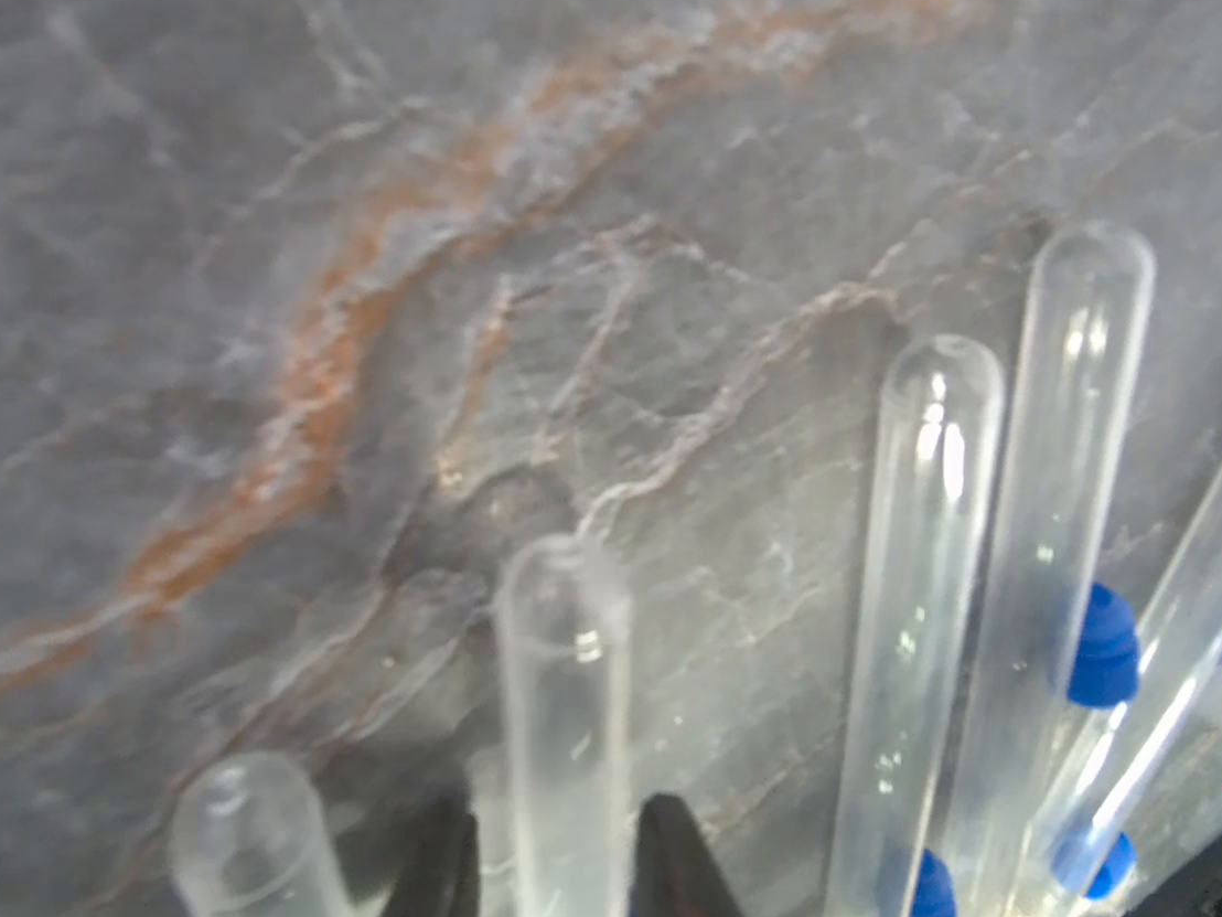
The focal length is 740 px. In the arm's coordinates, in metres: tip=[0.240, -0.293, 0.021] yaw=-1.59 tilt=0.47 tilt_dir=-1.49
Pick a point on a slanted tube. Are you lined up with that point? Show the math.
Slanted tube: at (941, 398)
Spot straight below the gripper: (529, 822)
Gap right in the picture ≈ 0.061 m
Gap up in the picture ≈ 0.046 m
Picture right, in the arm's axes = (cos(yaw), sin(yaw)) = (cos(-1.59), sin(-1.59)) = (-0.019, -1.000)
Picture up, in the arm's axes = (-sin(yaw), cos(yaw)) = (1.000, -0.019)
Move = gap right × picture right + gap up × picture up = 0.061 × (-0.019, -1.000) + 0.046 × (1.000, -0.019) = (0.045, -0.062) m
Target = tip + move = (0.240, -0.293) + (0.045, -0.062) = (0.285, -0.355) m
Length of the move = √(0.045² + (-0.062)²) = 0.077 m
Lined up (within 0.02 m)? 0.077 ≥ 0.02, so no
